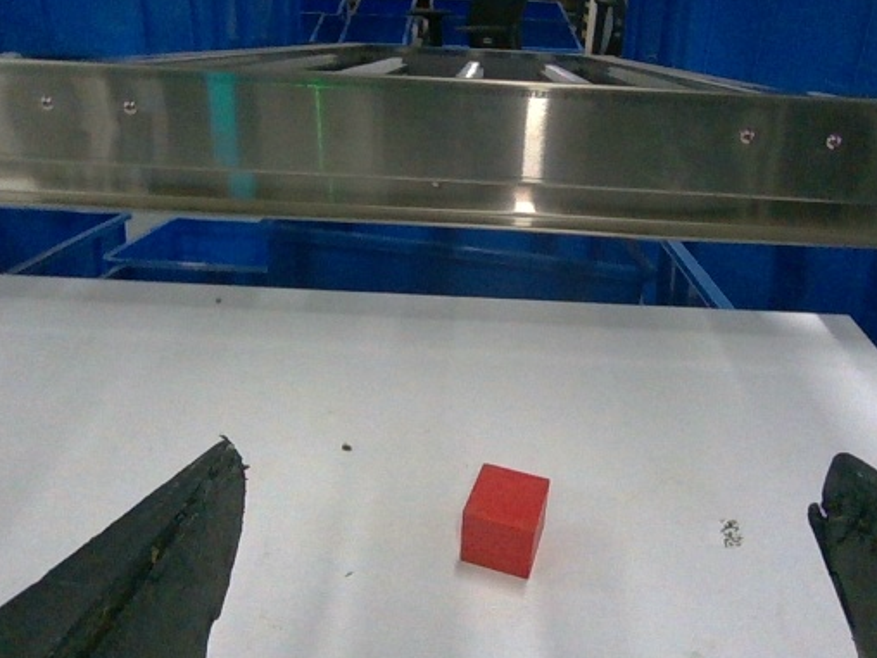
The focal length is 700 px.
Current distance from fingertips to the red block @ (503, 513) in m?
=> Approximately 0.235 meters
